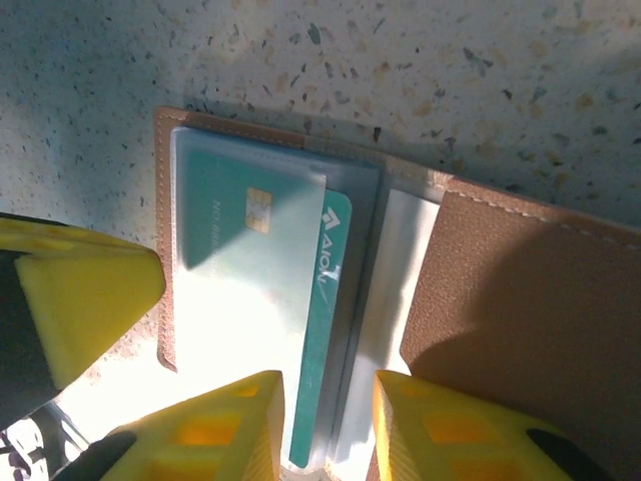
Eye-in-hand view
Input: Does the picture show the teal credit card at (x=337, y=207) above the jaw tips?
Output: Yes
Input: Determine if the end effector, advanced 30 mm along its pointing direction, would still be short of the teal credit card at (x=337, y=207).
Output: No
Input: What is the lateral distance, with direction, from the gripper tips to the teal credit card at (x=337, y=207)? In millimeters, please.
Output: 2 mm right
